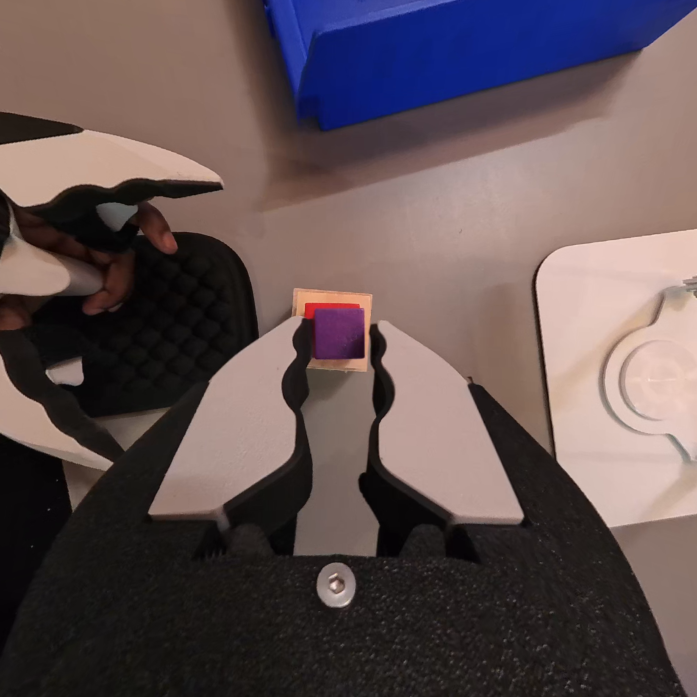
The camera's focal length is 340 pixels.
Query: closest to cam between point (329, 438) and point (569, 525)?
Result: Point (569, 525), I think.
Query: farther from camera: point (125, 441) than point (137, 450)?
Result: Yes.
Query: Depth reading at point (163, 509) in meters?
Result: Its depth is about 0.062 metres.
